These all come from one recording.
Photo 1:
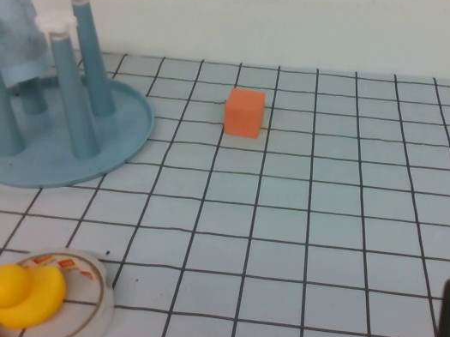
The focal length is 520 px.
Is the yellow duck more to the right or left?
Left.
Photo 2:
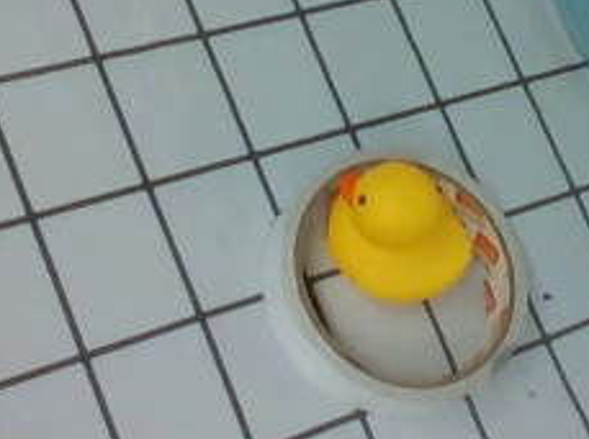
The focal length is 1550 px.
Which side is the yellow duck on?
Right.
